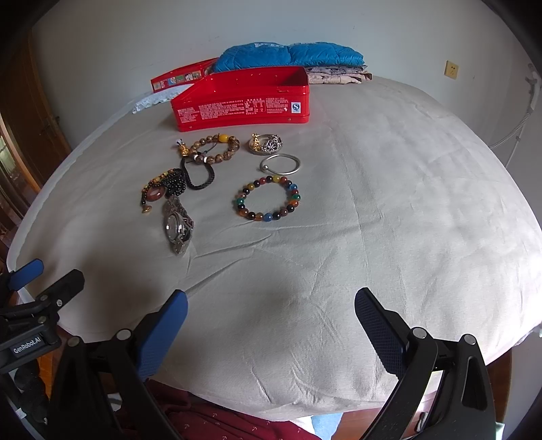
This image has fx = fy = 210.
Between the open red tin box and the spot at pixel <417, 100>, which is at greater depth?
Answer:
the spot at pixel <417, 100>
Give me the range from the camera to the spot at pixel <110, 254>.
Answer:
185 mm
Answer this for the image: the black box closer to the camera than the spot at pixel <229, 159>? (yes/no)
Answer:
no black box in this image
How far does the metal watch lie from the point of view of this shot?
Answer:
177 mm
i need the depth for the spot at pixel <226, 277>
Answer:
163 mm
